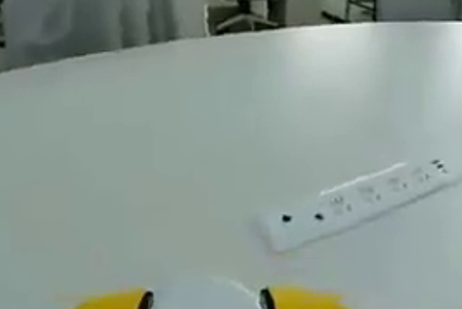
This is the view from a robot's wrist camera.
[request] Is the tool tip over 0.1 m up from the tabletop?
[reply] Yes
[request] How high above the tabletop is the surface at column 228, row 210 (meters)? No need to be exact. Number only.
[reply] 0.00
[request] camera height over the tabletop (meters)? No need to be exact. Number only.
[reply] 0.26
